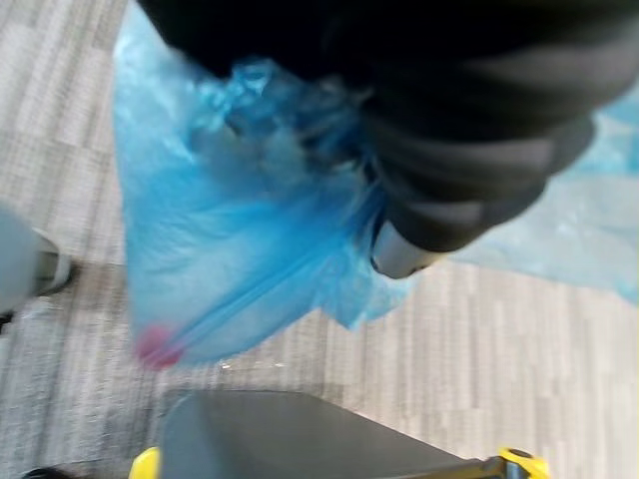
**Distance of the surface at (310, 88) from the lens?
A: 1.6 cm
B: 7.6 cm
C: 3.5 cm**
B

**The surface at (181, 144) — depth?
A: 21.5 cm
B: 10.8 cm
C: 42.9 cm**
B

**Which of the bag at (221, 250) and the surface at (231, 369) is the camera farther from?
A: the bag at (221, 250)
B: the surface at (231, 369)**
B

